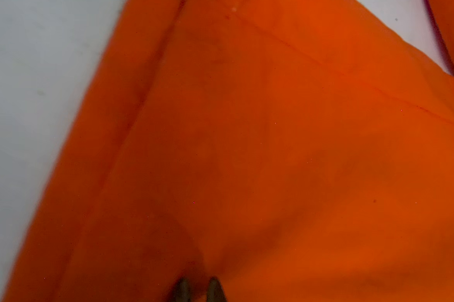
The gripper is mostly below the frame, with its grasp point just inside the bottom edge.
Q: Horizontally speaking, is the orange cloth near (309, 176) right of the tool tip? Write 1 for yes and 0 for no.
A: 1
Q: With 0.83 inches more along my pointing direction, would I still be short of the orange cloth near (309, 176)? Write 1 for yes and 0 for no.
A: 1
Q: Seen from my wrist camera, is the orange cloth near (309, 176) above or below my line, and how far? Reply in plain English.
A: It's 1.0 inches up.
